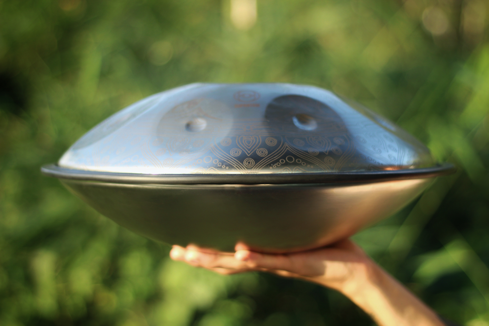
i need the depth for the handpan bottom shell at (x=249, y=209)
(Unit: m)
0.515 m
I want to know how far point (x=283, y=192) is from the camera. (Unit: m)
0.503 m
Estimate how far from the lens point (x=267, y=152) is. (Unit: m)
0.512 m
